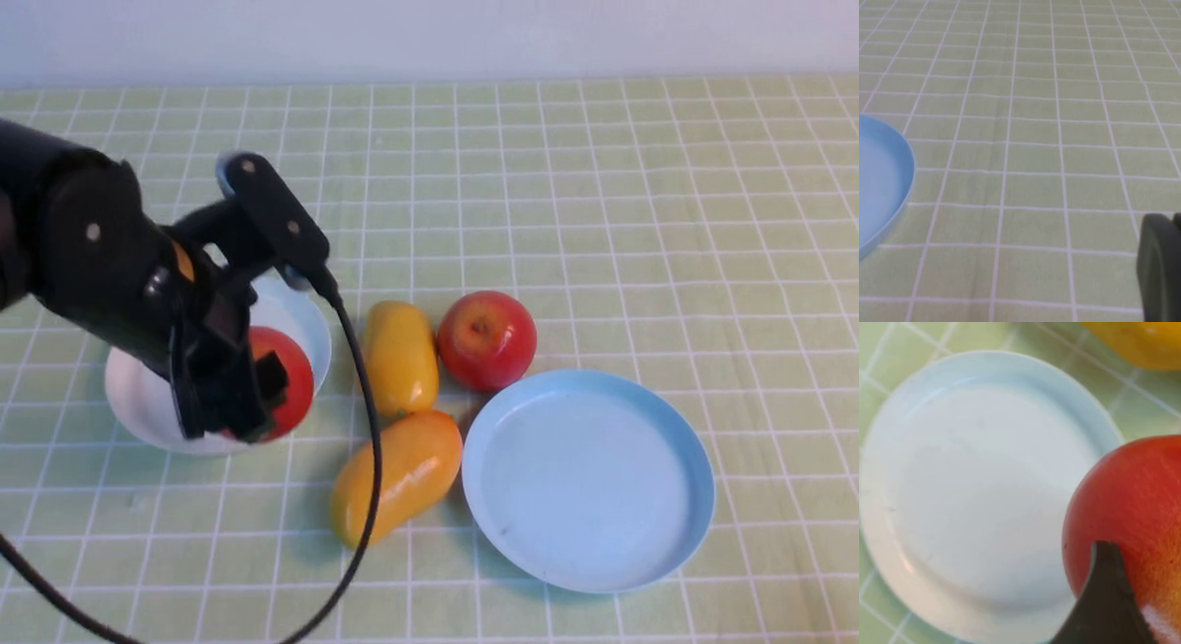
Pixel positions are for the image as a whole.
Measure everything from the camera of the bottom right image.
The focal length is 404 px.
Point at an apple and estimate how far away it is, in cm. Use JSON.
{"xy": [1171, 524], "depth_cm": 11.4}
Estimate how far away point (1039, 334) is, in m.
0.27
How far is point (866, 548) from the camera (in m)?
0.31
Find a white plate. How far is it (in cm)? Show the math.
Pixel: (970, 490)
Edge pixels: (936, 628), (1020, 354)
Apparent size = √((1020 - 936)² + (628 - 354)²) = 287 px
Real size ≈ 18.6 cm
Depth = focal length · real size / apparent size = 404 · 18.6 / 287 = 26.2 cm
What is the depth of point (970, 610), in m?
0.28
